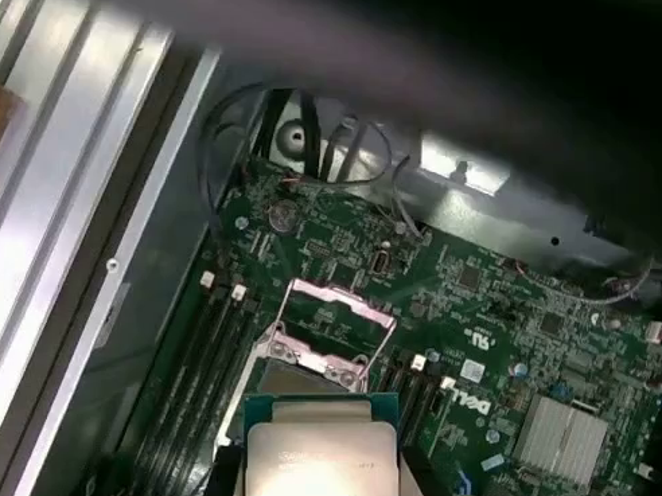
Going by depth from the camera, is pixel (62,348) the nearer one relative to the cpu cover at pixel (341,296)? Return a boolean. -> true
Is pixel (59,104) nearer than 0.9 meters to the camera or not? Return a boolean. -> true
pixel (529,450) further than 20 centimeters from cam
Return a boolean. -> true
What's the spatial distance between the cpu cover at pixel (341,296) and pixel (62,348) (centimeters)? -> about 14 centimeters
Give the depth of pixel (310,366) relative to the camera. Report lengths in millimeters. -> about 326 millimeters
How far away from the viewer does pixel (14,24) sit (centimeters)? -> about 36 centimeters
